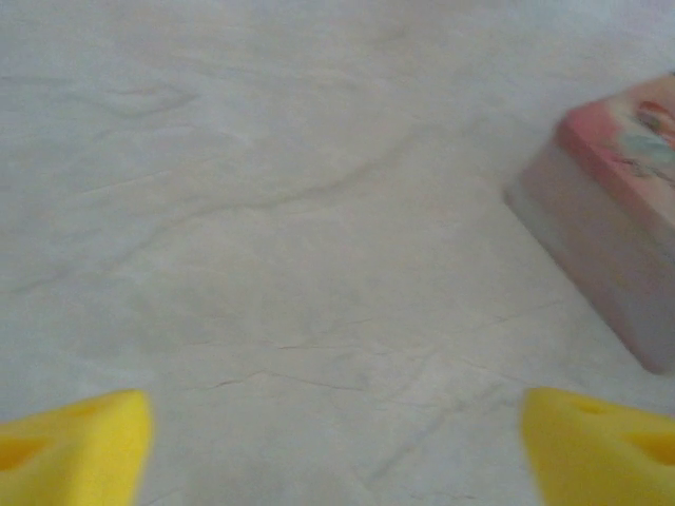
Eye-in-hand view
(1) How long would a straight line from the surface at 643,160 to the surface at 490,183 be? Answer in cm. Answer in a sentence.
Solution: The 3D distance between the surface at 643,160 and the surface at 490,183 comes to 10.8 cm.
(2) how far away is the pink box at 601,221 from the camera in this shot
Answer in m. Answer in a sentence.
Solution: The camera sees the pink box at 601,221 at a depth of 0.271 m.
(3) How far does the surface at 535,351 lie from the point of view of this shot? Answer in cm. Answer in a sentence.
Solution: The surface at 535,351 lies at roughly 27.8 cm from the camera.
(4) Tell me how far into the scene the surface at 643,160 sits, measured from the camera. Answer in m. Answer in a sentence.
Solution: The surface at 643,160 sits 0.258 m from the camera.
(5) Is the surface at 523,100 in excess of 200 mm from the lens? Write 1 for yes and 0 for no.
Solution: 1
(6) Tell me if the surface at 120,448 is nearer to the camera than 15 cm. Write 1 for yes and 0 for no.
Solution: 1
